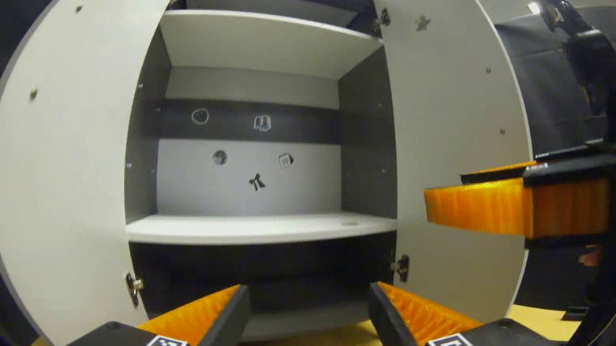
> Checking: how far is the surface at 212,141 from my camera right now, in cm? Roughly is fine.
Approximately 61 cm
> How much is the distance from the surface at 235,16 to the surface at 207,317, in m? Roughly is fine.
Approximately 0.53 m
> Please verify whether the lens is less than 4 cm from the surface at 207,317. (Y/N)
N
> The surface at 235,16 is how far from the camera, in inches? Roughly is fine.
Approximately 16 in
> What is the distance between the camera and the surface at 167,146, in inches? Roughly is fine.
Approximately 22 in
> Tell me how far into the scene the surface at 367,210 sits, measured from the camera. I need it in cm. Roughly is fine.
Approximately 58 cm
